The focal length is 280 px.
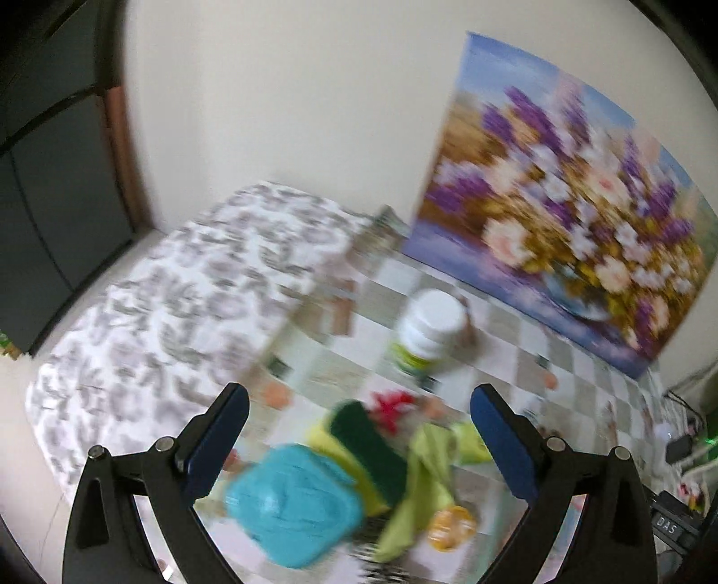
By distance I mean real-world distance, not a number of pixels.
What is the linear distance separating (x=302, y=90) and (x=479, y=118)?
0.336 metres

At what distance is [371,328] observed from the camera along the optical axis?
0.349 metres

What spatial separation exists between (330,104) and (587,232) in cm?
48.6

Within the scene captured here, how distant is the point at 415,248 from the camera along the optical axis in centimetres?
43.4

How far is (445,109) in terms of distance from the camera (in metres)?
0.335

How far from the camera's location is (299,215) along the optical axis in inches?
19.16

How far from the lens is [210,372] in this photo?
0.279m

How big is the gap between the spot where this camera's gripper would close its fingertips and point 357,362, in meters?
0.189

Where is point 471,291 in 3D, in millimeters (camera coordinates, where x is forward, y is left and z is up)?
(417, -183, 28)

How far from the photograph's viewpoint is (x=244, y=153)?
1.823 ft

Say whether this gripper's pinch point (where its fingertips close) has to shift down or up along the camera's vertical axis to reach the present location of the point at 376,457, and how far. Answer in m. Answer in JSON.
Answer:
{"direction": "down", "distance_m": 0.088}

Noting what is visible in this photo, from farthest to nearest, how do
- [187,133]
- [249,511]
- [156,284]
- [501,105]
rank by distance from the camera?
[187,133] > [156,284] > [501,105] > [249,511]

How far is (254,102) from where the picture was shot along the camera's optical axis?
0.451 meters

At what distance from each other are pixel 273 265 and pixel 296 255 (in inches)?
1.57

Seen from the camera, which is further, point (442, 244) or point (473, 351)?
point (442, 244)

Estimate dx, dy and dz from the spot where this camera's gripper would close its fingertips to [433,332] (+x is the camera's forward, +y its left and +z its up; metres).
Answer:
(0.110, -0.068, 0.014)

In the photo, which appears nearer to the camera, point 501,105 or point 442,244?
point 501,105

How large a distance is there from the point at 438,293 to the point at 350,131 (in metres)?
0.363

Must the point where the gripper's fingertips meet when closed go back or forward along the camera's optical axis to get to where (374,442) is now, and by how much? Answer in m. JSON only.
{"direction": "forward", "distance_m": 0.088}

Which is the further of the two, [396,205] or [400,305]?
[396,205]

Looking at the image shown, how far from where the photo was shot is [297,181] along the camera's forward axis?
0.549 meters

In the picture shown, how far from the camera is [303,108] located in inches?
16.84

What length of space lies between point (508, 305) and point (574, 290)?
0.123 m

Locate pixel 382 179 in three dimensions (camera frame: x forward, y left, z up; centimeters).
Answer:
(46.9, -4.5, 23.8)

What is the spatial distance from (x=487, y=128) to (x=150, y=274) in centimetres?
55.4

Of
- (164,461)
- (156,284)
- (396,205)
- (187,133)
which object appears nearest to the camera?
(164,461)

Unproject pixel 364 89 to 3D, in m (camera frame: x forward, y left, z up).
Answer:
(0.364, -0.011, 0.376)
